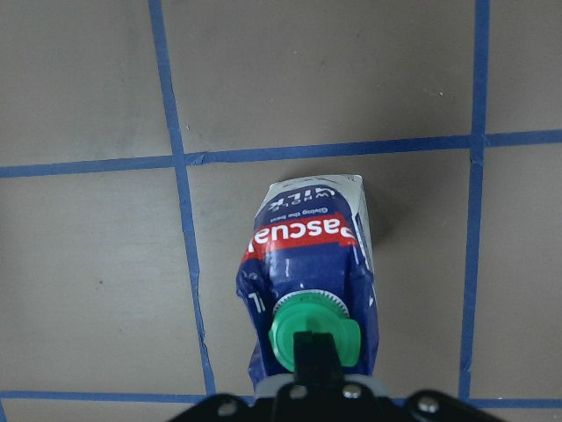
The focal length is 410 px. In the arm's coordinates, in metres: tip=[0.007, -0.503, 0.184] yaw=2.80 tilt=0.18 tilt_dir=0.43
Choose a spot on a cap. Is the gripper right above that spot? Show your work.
Cap: pixel (313, 330)
Where the gripper would land: (326, 231)
Offset right in the image ≈ 0.000 m
Offset up in the image ≈ 0.015 m (measured in the arm's xy plane; from this camera angle, the point appears below the landing spot)
Image right, in the arm's axes = (cos(yaw), sin(yaw)) = (cos(2.80), sin(2.80)) = (-0.942, 0.335)
Image up, in the arm's axes = (-sin(yaw), cos(yaw)) = (-0.335, -0.942)
Move = offset right × image right + offset up × image up = 0.000 × (-0.942, 0.335) + 0.015 × (-0.335, -0.942) = (-0.005, -0.014) m
Goal = tip + move = (0.007, -0.503) + (-0.005, -0.014) = (0.002, -0.517) m
Length of the move = √((-0.005)² + (-0.014)²) = 0.015 m
Lined up (within 0.02 m)? 0.015 < 0.02, so yes
